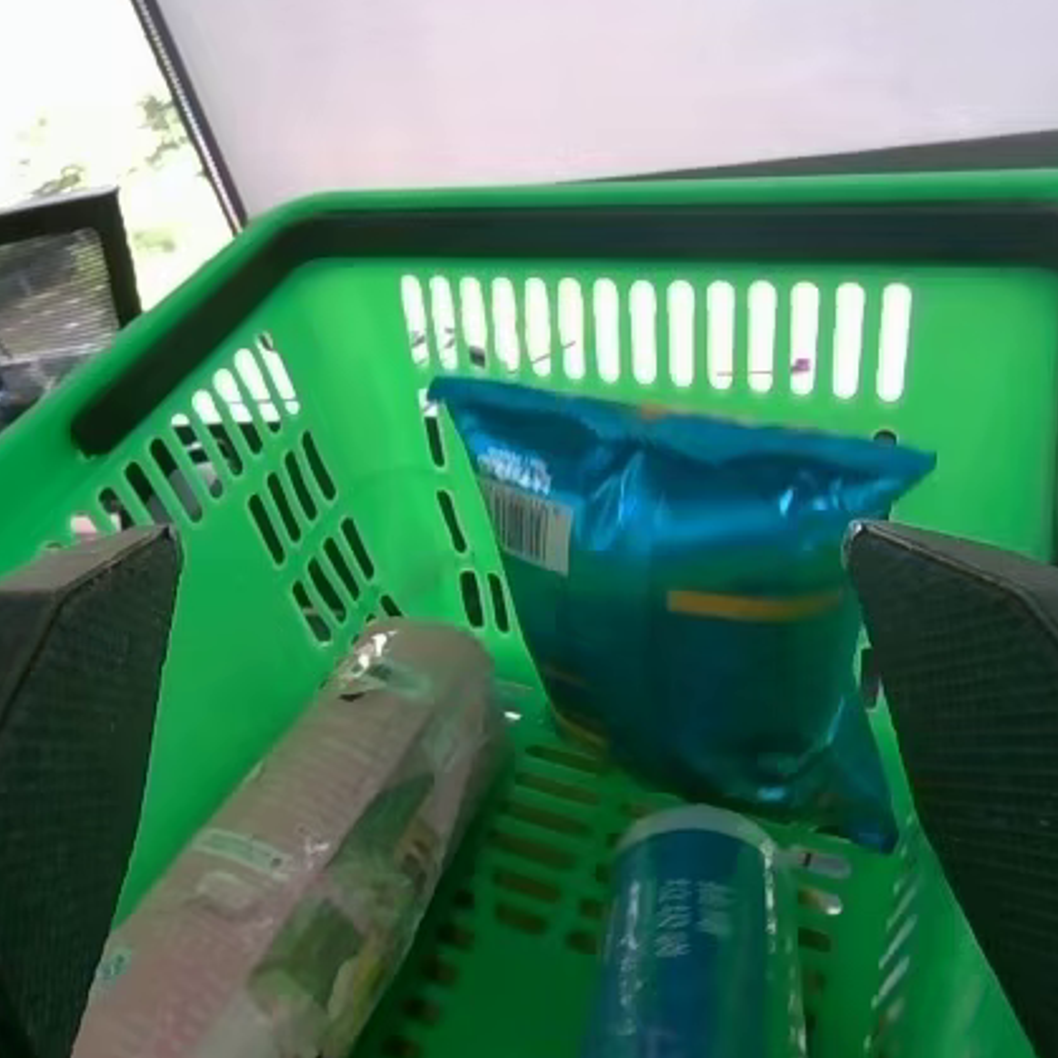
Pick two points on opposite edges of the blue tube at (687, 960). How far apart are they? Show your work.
Actual size ≈ 4.9 cm
Edge pixels: (602, 960), (796, 960)
Apparent size = 796 − 602 = 194 px
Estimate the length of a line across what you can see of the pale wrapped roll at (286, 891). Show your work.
Actual size ≈ 7.1 cm
Edge pixels: (193, 839), (402, 956)
Apparent size = √((402 − 193)² + (956 − 839)²) = 240 px
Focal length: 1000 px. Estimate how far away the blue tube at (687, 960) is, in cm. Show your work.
Distance = focal length × actual size ÷ apparent size = 1000 × 4.9 ÷ 194 = 25.3 cm
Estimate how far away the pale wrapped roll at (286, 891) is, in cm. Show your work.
Distance = focal length × actual size ÷ apparent size = 1000 × 7.1 ÷ 240 = 29.6 cm
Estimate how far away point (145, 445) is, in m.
0.323
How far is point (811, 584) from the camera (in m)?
0.255
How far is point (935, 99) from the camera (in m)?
0.721
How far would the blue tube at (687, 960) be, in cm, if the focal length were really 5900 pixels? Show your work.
Distance = focal length × actual size ÷ apparent size = 5900 × 4.9 ÷ 194 = 149.0 cm
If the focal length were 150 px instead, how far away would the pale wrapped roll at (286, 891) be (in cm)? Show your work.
Distance = focal length × actual size ÷ apparent size = 150 × 7.1 ÷ 240 = 4.4 cm
